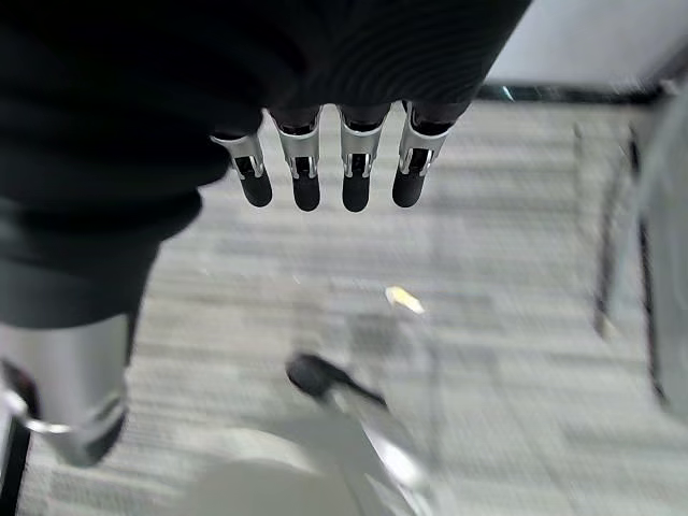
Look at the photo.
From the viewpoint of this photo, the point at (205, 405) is 0.63 meters away.
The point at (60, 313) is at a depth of 0.07 meters.
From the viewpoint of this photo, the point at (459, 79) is 0.07 meters away.
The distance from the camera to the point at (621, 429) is 0.54 meters.
